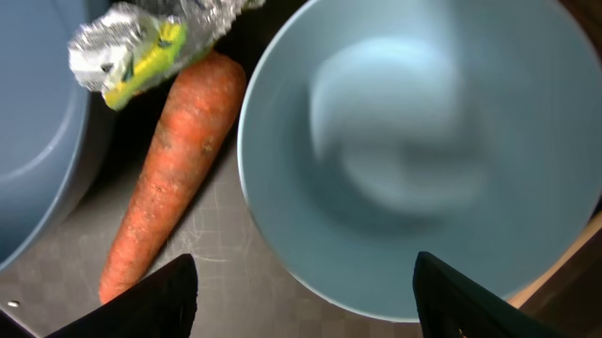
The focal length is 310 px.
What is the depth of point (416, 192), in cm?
14.8
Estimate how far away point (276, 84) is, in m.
0.109
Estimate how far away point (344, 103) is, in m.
0.144
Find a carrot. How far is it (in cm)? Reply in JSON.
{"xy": [201, 108], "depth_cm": 11.9}
